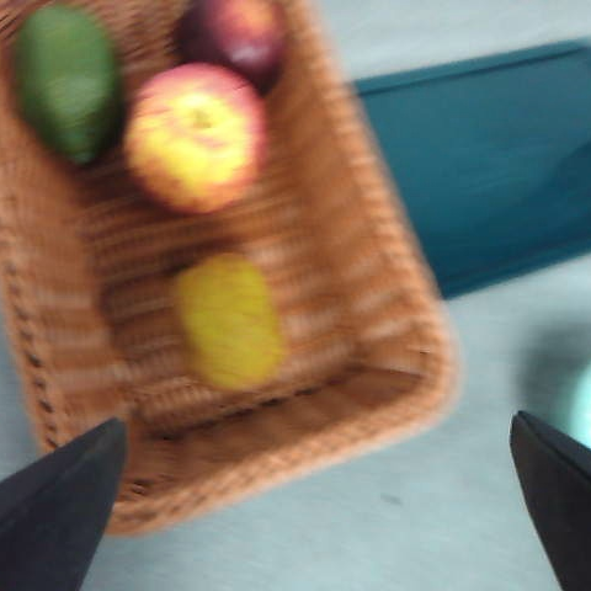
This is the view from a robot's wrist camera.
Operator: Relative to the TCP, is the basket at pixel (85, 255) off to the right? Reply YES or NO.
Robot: NO
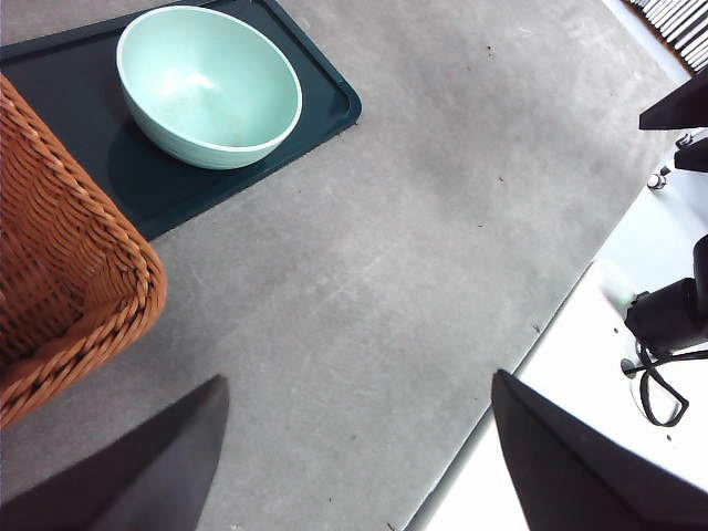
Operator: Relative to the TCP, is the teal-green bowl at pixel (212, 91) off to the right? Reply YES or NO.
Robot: NO
